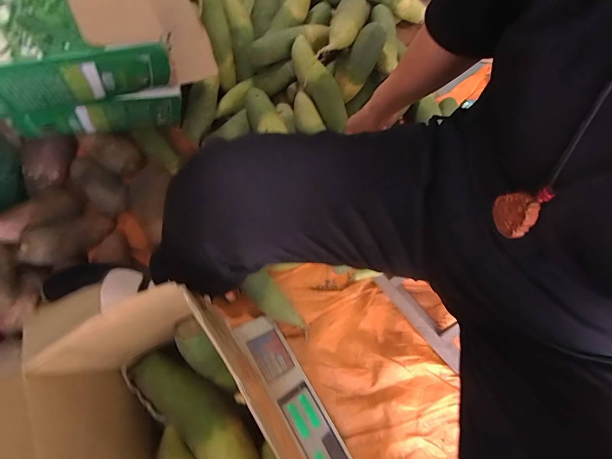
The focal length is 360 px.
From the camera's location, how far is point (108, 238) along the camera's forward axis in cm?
68.9

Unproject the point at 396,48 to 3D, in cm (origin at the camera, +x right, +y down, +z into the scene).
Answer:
(21.6, -42.6, 82.3)

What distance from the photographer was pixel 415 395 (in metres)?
0.642

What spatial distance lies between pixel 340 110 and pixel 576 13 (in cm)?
58.6

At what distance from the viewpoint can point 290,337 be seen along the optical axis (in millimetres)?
669

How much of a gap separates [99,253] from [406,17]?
89.5 cm

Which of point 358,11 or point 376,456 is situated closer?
point 376,456

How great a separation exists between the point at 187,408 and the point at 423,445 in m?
0.433

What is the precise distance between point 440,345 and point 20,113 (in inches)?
31.04

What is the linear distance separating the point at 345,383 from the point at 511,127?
52.5 centimetres

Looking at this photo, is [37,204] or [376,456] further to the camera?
[37,204]

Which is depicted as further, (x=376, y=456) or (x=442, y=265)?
(x=376, y=456)

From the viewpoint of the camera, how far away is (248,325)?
2.065ft

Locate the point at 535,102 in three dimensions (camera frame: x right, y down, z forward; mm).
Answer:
(156, -86, 230)

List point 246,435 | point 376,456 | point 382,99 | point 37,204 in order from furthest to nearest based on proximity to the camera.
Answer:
point 37,204 → point 376,456 → point 382,99 → point 246,435

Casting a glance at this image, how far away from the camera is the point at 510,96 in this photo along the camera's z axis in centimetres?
25.8

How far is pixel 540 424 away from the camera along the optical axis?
0.367 meters

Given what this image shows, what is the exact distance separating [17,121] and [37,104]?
0.220 feet

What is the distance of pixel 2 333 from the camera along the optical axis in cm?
61.7

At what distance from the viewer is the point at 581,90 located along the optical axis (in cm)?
19.2

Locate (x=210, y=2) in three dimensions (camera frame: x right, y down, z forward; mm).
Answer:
(-198, -479, 770)

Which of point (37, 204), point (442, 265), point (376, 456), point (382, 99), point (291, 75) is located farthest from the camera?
point (291, 75)

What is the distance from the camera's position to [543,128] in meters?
0.228
